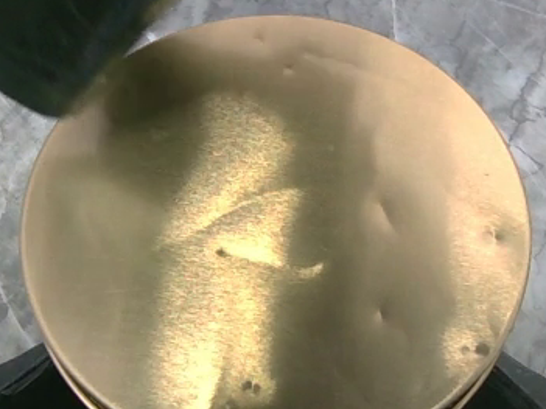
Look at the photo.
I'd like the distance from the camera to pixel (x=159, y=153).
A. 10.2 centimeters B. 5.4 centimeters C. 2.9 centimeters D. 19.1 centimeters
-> A.
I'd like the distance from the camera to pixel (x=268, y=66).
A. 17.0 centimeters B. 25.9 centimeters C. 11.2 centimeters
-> C.
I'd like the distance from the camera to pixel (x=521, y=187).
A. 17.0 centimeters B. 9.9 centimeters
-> B.
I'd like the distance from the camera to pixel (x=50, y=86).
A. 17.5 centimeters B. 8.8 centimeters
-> B.
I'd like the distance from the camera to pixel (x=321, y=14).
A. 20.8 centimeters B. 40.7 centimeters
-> A.
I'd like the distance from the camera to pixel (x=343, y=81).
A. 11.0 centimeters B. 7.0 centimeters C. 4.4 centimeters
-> A.
